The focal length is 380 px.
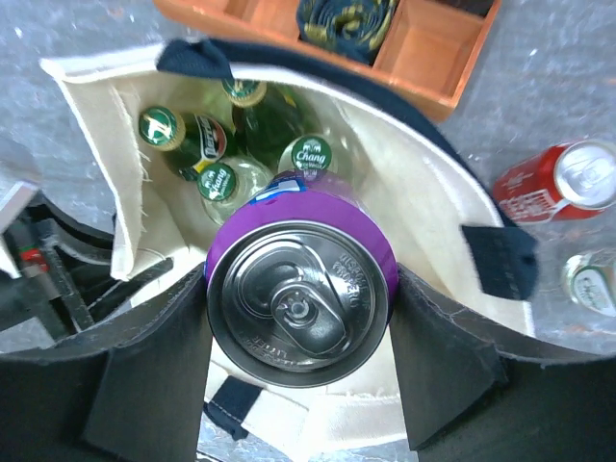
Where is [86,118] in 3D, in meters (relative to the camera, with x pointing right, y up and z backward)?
(-0.119, 0.061, -0.199)

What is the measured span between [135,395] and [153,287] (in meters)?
0.27

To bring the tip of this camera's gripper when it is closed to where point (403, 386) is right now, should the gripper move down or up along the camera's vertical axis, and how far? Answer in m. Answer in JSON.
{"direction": "down", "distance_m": 0.033}

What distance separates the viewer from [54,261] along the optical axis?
232 millimetres

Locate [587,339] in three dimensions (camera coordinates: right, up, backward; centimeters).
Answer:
(29.1, -11.1, -38.7)

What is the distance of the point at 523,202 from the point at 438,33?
20.7 cm

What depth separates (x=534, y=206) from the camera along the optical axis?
1.050 ft

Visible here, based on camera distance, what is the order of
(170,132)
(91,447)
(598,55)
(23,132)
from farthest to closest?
(23,132) > (598,55) > (170,132) > (91,447)

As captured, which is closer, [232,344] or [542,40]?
[232,344]

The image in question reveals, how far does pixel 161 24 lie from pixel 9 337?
1.330 feet

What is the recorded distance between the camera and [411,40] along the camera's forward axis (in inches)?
16.15

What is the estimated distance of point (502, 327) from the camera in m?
0.09

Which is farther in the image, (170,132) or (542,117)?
(542,117)

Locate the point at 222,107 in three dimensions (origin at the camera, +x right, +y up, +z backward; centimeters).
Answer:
(-6.8, 10.0, -29.9)

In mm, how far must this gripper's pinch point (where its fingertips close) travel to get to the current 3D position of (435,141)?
83

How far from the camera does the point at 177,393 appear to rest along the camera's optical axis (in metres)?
0.09

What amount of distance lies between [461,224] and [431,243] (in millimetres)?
51

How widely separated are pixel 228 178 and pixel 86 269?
11.7cm

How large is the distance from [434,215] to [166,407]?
16.2 centimetres

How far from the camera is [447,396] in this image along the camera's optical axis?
8.4 cm

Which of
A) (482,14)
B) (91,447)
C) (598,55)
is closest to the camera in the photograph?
(91,447)

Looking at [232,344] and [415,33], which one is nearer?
[232,344]

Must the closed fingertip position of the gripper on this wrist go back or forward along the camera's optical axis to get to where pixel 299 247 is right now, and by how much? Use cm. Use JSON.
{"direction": "back", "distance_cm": 3.7}

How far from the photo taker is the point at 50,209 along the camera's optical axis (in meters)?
0.25

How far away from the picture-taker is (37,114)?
445 millimetres

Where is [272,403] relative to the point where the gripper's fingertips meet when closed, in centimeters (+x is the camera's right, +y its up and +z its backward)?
(-2.2, -10.0, -10.6)

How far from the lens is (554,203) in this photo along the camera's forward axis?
295 millimetres
